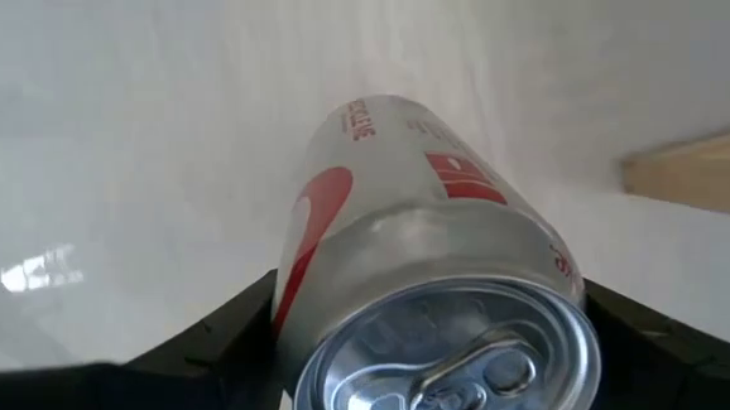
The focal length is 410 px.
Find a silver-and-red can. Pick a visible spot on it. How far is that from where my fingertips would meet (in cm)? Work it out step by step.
Where the fingertips would meet: at (424, 297), depth ≈ 10.9 cm
Silver-and-red can: at (423, 314), depth ≈ 7.0 cm
Forward = object depth − fingertip depth = 7.0 − 10.9 = -3.9 cm
Right of the fingertips ≈ -0.4 cm
Down from the fingertips ≈ -0.4 cm
Total distance = √(forward² + right² + down²) = √((-3.9)² + (-0.4)² + (-0.4)²) = 3.9 cm
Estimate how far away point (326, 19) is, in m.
0.201
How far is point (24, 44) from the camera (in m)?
0.201
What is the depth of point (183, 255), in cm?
22.0
